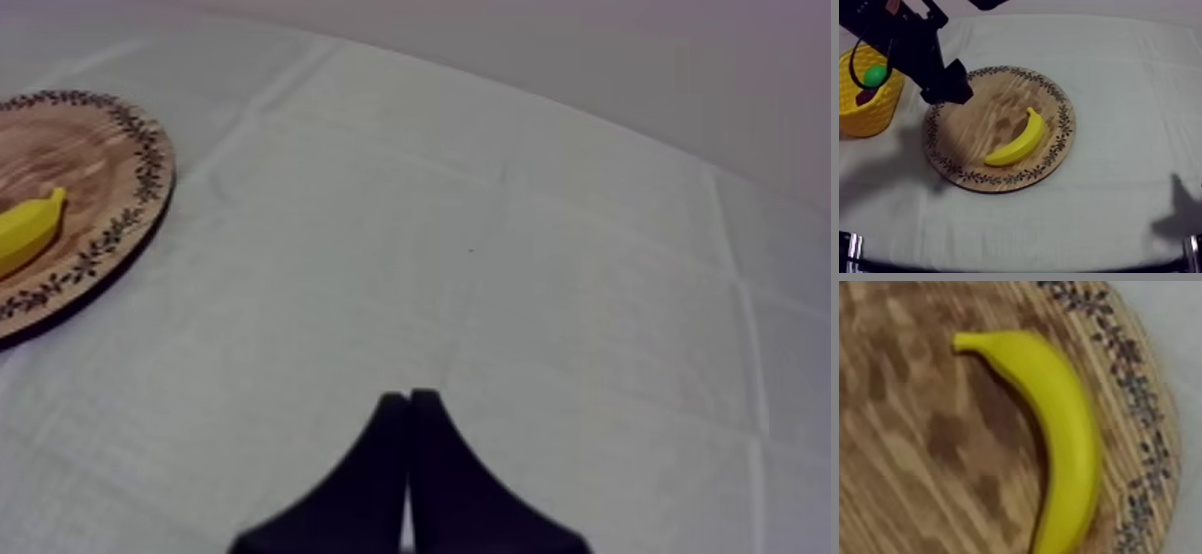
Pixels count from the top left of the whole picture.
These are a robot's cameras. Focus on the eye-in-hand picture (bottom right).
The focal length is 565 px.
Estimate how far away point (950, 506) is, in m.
0.369
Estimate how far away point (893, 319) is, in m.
0.384
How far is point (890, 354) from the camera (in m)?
0.382
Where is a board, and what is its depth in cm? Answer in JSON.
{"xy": [856, 489], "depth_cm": 37.7}
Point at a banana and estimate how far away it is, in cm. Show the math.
Pixel: (1069, 438)
Edge pixels: (1008, 331), (1083, 538)
Span in the image = √((1083 − 1008)² + (538 − 331)²) = 220 px
Actual span ≈ 14.2 cm
Distance from the camera = focal length × actual span ÷ span in the image = 565 × 14.2 ÷ 220 = 36.5 cm
